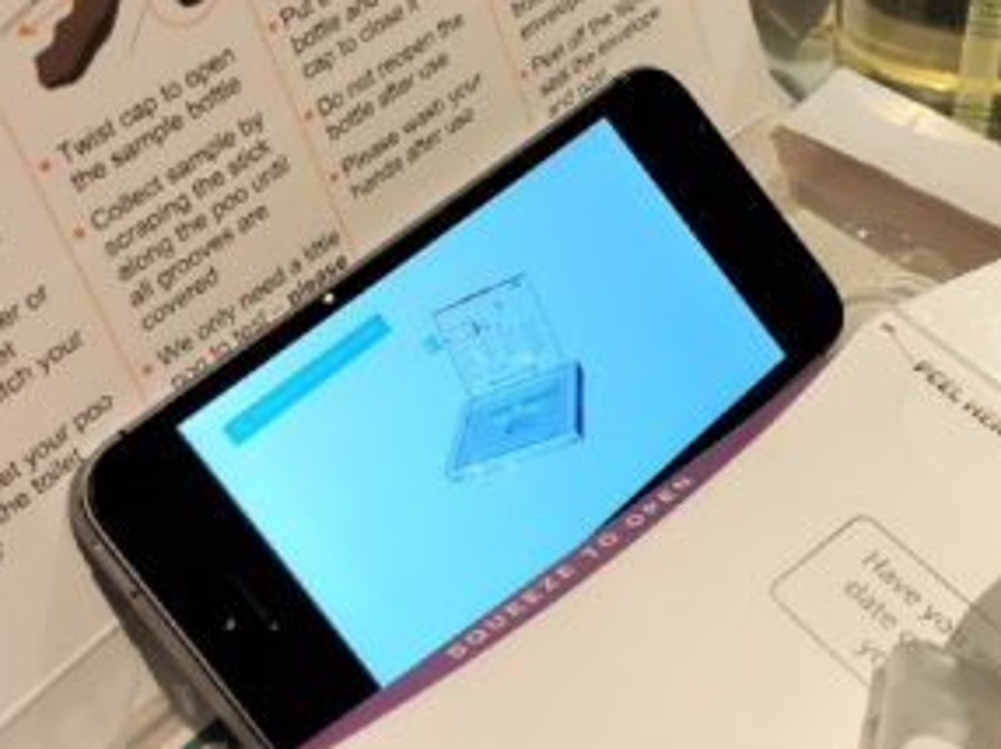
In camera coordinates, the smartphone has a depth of 42 cm.
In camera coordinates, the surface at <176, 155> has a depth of 41 cm.
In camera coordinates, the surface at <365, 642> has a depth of 41 cm.
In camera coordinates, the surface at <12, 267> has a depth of 39 cm.
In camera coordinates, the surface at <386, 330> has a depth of 42 cm.
